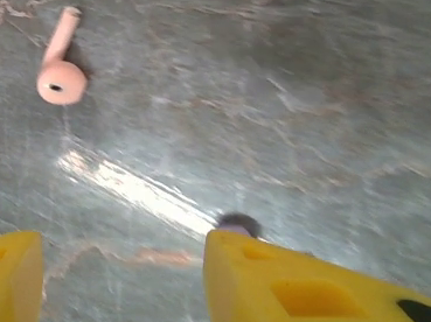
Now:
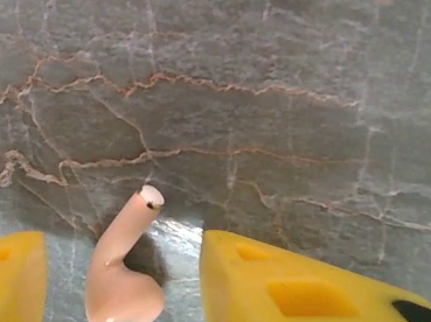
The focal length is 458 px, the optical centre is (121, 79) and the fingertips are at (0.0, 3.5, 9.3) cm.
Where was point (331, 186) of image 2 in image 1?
out of view
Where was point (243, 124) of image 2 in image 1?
out of view
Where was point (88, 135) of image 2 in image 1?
out of view
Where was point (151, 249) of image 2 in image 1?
[79, 53]
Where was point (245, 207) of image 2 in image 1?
[128, 14]
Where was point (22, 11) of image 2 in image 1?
out of view
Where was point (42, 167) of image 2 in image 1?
[18, 7]
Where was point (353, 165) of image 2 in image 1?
out of view
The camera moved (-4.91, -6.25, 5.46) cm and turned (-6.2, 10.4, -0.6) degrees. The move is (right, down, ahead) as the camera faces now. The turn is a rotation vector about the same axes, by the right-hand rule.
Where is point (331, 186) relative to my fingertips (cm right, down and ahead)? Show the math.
Match in image 1: out of view, so can't triangulate
Depth by eye ~ 8.5 cm
Right of the camera = (x - centre x) * depth / focal length = (331 - 121) * 8.5 / 458 = 3.9 cm
Down from the camera = (y - centre y) * depth / focal length = (186 - 79) * 8.5 / 458 = 2.0 cm
From the fingertips = (right, down, depth) - fingertips = (3.9, 2.0, 8.5) - (0.0, 3.5, 9.3) = (3.9, -1.5, -0.8) cm
Between the fingers? maybe
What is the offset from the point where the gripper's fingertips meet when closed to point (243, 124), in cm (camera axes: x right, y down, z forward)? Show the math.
Match in image 1: out of view, so can't triangulate
Depth by eye ~ 8.6 cm
Right of the camera = (x - centre x) * depth / focal length = (243 - 121) * 8.6 / 458 = 2.3 cm
Down from the camera = (y - centre y) * depth / focal length = (124 - 79) * 8.6 / 458 = 0.8 cm
From the fingertips = (right, down, depth) - fingertips = (2.3, 0.8, 8.6) - (0.0, 3.5, 9.3) = (2.3, -2.7, -0.7) cm
Between the fingers? no
